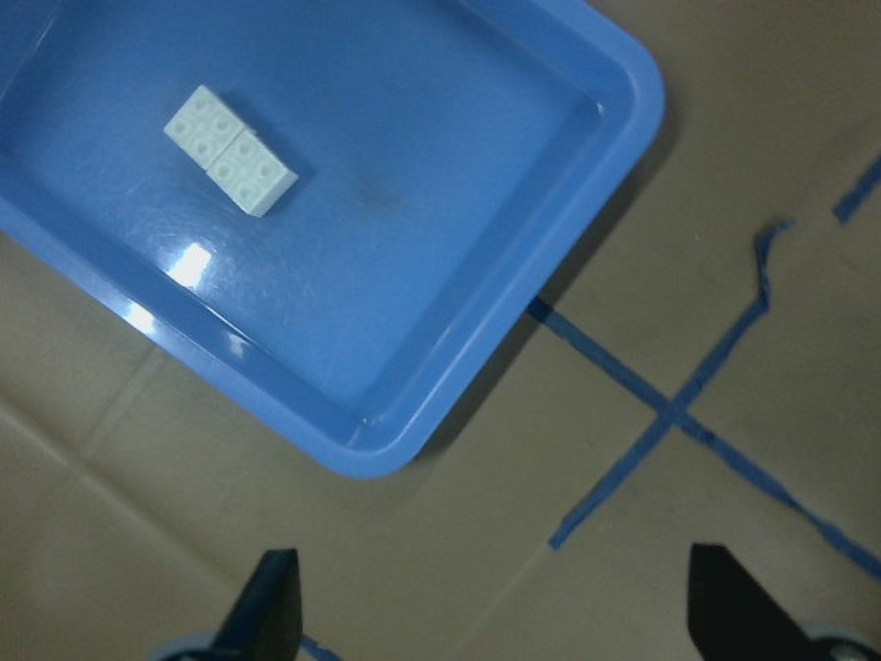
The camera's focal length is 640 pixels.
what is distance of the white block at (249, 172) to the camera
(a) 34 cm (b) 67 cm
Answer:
a
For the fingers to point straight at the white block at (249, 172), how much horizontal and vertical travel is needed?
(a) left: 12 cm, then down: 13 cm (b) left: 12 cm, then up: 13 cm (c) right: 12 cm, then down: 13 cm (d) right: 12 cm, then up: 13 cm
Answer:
b
